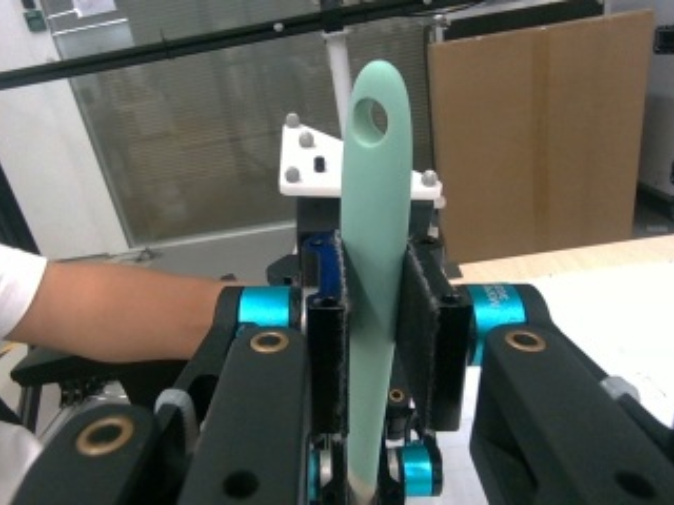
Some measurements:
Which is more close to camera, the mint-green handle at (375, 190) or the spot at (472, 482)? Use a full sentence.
In the comparison between the mint-green handle at (375, 190) and the spot at (472, 482), the closer to the camera is the mint-green handle at (375, 190).

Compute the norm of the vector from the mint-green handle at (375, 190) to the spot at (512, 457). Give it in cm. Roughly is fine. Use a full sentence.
A straight line from the mint-green handle at (375, 190) to the spot at (512, 457) would be 5 centimetres long.

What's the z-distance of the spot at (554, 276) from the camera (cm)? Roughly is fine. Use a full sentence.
The spot at (554, 276) sits 53 centimetres from the camera.

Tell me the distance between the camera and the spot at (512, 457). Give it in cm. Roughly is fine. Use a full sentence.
From where the picture was taken, the spot at (512, 457) is about 7 centimetres away.

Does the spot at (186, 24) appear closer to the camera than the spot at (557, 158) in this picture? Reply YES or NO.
NO

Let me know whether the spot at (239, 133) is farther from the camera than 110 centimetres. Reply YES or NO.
YES

